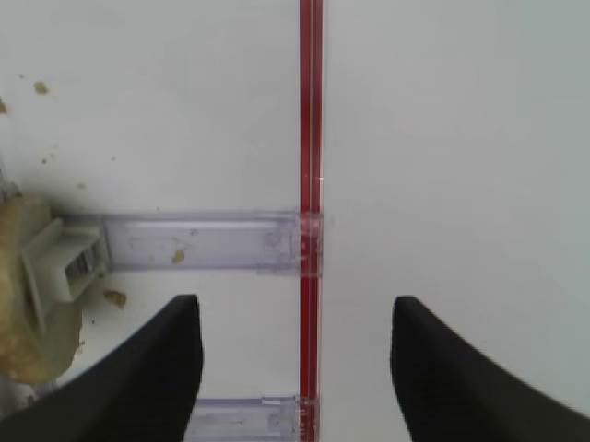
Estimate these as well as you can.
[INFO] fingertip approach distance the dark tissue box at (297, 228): not in view
